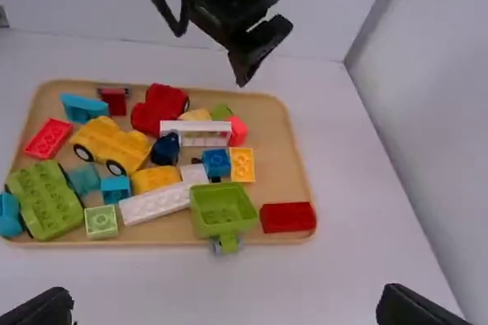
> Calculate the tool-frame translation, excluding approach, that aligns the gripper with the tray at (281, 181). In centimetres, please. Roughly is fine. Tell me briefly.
Go 8 cm right and 12 cm down.
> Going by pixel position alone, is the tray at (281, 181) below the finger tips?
No.
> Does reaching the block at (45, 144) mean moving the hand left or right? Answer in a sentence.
With respect to the fingers, the block at (45, 144) is located on the left.
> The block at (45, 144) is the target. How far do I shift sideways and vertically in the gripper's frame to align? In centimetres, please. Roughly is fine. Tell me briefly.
Go 23 cm left and 6 cm down.
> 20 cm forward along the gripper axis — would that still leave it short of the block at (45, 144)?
Yes.
